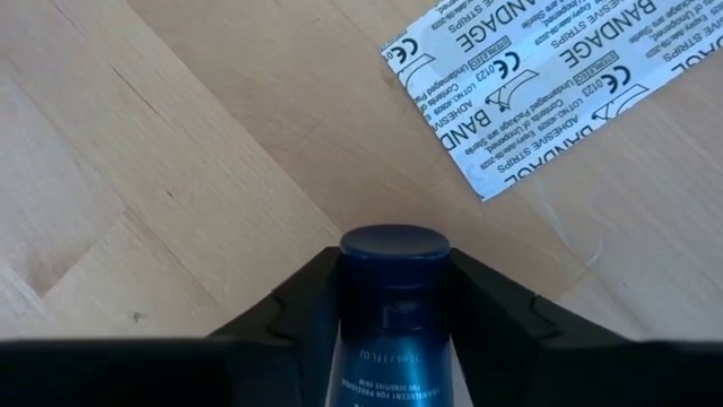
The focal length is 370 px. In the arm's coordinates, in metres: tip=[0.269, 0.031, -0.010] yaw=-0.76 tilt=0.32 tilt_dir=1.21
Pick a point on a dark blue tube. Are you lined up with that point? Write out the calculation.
Dark blue tube: pixel (394, 296)
Where the gripper would land: (394, 264)
Error right in the image ≈ 0.001 m
Error up in the image ≈ -0.003 m
Image right, in the arm's axes = (cos(yaw), sin(yaw)) = (cos(-0.76), sin(-0.76)) = (0.725, -0.689)
Image up, in the arm's axes = (-sin(yaw), cos(yaw)) = (0.689, 0.725)
Move = error right × image right + error up × image up = 0.001 × (0.725, -0.689) + (-0.003) × (0.689, 0.725) = (-0.001, -0.003) m
Goal = tip + move = (0.269, 0.031) + (-0.001, -0.003) = (0.268, 0.028) m
Length of the move = √((-0.001)² + (-0.003)²) = 0.003 m
Lined up (within 0.02 m)? 0.003 < 0.02, so yes
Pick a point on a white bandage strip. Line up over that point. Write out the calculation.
White bandage strip: pixel (531, 78)
Where the gripper would land: (394, 264)
Error right in the image ≈ 0.040 m
Error up in the image ≈ 0.054 m
Image right, in the arm's axes = (cos(yaw), sin(yaw)) = (cos(-0.76), sin(-0.76)) = (0.725, -0.689)
Image up, in the arm's axes = (-sin(yaw), cos(yaw)) = (0.689, 0.725)
Move = error right × image right + error up × image up = 0.040 × (0.725, -0.689) + 0.054 × (0.689, 0.725) = (0.066, 0.012) m
Goal = tip + move = (0.269, 0.031) + (0.066, 0.012) = (0.335, 0.043) m
Length of the move = √(0.066² + 0.012²) = 0.067 m
Lined up to begin with (within 0.02 m)? 0.067 ≥ 0.02, so no
